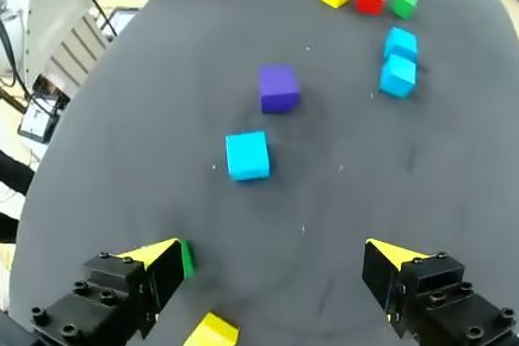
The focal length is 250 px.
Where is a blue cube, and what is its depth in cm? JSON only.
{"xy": [247, 155], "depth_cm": 18.6}
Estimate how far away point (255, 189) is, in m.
0.210
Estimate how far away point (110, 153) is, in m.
0.210
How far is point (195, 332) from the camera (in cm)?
14.5
